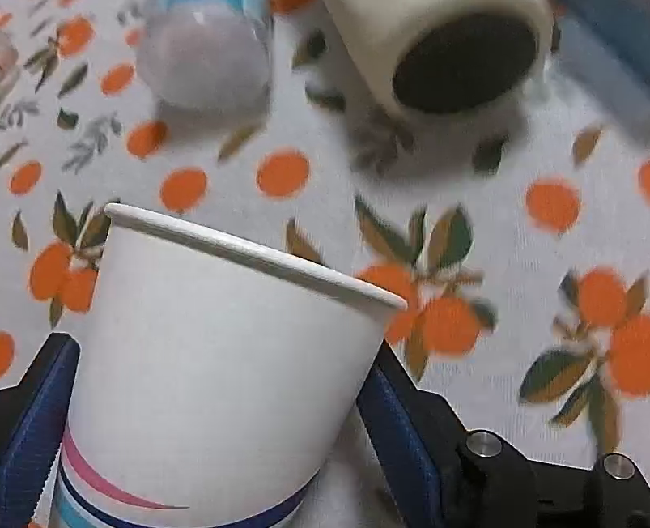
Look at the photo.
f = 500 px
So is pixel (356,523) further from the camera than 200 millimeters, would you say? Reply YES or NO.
NO.
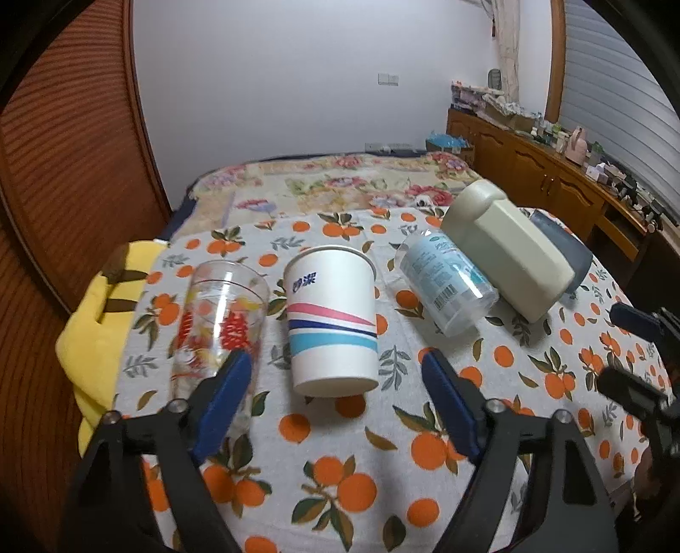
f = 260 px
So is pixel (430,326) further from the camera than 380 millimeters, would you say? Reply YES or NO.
NO.
